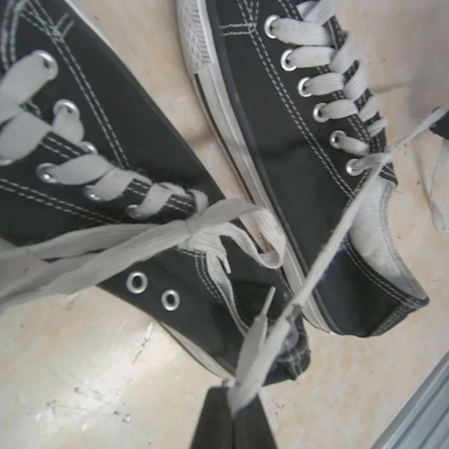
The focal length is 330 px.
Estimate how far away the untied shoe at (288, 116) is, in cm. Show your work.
True size ~ 8.0 cm
Edge pixels: (222, 144), (367, 84)
Apparent size = sqrt((367 - 222)**2 + (144 - 84)**2) = 157 px
Depth = focal length * true size / apparent size = 330 * 8.0 / 157 = 16.8 cm
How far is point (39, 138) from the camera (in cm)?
11.2
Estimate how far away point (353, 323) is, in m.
0.21
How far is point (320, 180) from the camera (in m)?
0.19
